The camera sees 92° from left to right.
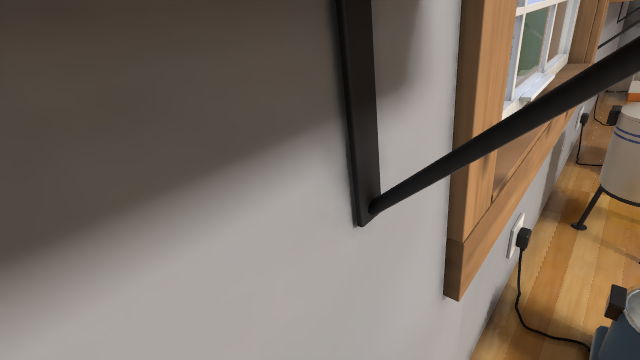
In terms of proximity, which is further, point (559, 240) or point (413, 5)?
point (559, 240)

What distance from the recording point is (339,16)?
155 mm

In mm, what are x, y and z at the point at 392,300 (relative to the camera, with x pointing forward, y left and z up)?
(296, -69, -114)

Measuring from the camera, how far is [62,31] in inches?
3.38

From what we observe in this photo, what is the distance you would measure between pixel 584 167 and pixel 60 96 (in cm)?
167.9

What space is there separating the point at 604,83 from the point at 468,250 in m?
0.307

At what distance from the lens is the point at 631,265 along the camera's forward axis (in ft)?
2.710

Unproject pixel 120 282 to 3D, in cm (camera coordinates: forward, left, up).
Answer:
(11.2, 7.1, -3.7)

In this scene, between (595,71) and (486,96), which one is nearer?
(595,71)

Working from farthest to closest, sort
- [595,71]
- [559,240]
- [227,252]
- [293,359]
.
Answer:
[559,240]
[293,359]
[227,252]
[595,71]

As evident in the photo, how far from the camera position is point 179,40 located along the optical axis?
0.108 metres

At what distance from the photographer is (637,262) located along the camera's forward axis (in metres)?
0.832

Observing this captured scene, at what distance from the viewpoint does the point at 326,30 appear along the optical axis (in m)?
0.158

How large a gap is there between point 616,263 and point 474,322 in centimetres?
53.2

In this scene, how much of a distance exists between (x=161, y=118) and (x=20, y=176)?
41mm

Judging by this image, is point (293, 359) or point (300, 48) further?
point (293, 359)

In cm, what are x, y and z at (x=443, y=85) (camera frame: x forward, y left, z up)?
(27.4, -10.8, 8.3)

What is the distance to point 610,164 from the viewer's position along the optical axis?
32.49 inches

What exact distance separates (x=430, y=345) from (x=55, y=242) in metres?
0.455

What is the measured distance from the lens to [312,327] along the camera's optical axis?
0.207m

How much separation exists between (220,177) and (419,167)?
0.193 metres

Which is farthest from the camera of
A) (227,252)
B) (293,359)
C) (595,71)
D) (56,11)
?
(293,359)

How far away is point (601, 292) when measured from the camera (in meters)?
0.766
